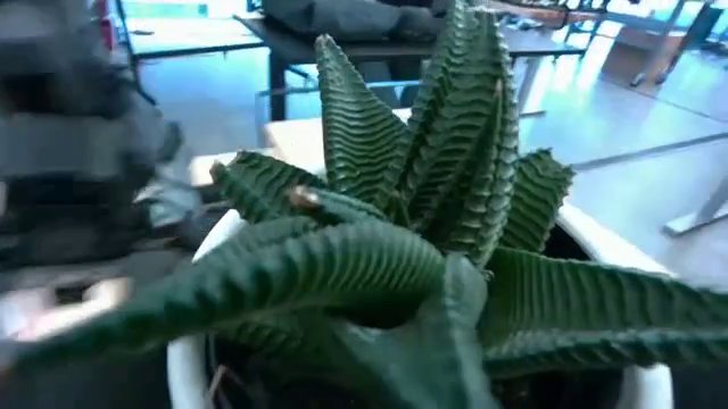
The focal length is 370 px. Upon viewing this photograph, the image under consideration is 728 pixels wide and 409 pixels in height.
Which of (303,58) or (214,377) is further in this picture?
(303,58)

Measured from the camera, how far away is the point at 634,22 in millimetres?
3939

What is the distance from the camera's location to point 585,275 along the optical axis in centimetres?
6.5

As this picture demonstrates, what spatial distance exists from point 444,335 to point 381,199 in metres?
0.037

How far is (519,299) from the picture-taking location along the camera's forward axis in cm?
7.0

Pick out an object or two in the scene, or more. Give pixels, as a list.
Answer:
- striped green plant (411, 238)

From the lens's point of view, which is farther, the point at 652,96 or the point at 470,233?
the point at 652,96

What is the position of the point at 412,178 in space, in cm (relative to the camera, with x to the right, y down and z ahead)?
(1.1, -0.6, 8.4)

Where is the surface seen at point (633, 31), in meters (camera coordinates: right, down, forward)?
(2.951, -1.892, 3.998)

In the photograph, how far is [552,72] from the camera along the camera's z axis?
420.5cm

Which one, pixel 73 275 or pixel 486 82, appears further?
pixel 73 275

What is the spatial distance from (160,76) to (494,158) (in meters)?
3.430

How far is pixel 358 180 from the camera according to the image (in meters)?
0.094

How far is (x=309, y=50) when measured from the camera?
1.237 metres

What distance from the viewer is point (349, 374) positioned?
0.208 feet

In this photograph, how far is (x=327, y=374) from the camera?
0.069 m

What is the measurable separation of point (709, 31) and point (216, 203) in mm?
5512

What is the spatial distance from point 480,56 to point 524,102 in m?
3.585
